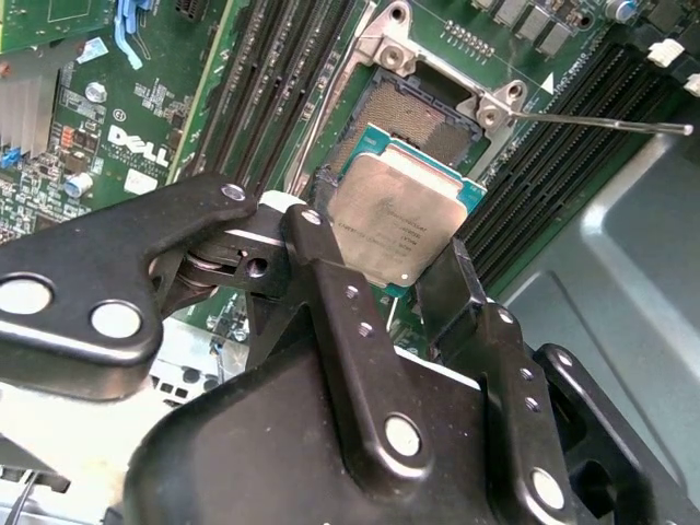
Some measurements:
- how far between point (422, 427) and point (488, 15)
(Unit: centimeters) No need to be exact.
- Estimated: 15 centimetres.
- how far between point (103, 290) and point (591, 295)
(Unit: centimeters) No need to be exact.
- Estimated: 18 centimetres.
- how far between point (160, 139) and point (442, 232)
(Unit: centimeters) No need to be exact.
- Estimated: 13 centimetres.
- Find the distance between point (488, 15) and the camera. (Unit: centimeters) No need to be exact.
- Maybe 16 centimetres.
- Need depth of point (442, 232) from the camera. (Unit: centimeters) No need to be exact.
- About 15 centimetres.
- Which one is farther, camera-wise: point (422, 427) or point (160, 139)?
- Point (160, 139).
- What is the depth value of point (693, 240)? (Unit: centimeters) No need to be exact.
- Roughly 16 centimetres from the viewpoint.
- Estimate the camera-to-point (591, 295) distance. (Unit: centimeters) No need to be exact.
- Its depth is about 18 centimetres.
